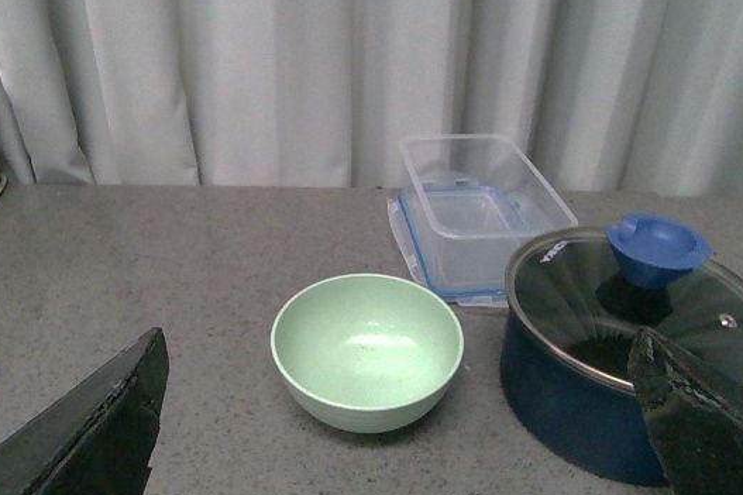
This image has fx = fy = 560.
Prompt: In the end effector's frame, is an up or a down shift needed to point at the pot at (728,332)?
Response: down

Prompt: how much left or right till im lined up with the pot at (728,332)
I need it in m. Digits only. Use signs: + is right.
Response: 0.233

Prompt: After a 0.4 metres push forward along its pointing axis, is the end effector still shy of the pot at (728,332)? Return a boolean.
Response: false

